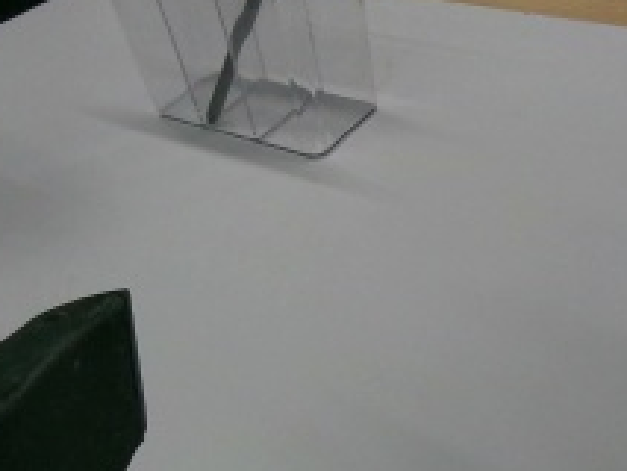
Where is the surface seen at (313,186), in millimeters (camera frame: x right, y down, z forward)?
(1, -23, 320)

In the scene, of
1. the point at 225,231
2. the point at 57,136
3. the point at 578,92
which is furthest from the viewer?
the point at 57,136

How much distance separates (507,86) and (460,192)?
0.099m

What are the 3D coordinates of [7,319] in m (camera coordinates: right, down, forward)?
(-0.129, 0.036, 0.288)

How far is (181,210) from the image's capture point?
32.6cm

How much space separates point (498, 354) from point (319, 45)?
170 mm

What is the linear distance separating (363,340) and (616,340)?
0.092 metres

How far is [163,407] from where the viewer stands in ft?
0.771

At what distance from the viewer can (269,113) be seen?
0.337 meters

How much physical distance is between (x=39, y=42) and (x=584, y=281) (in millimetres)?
461

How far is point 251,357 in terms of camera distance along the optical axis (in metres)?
0.244

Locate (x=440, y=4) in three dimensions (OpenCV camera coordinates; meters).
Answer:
(0.092, -0.165, 0.459)

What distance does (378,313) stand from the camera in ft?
0.816

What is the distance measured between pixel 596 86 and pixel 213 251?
22.5 centimetres

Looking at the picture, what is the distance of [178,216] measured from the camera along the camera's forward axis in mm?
322

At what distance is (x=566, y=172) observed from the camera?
292 millimetres

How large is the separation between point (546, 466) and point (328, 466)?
0.225 ft

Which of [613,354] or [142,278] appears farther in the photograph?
[142,278]

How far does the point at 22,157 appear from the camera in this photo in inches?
15.56

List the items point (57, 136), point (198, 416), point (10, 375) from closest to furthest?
1. point (10, 375)
2. point (198, 416)
3. point (57, 136)

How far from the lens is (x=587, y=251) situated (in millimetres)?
252

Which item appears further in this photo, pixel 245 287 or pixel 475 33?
pixel 475 33
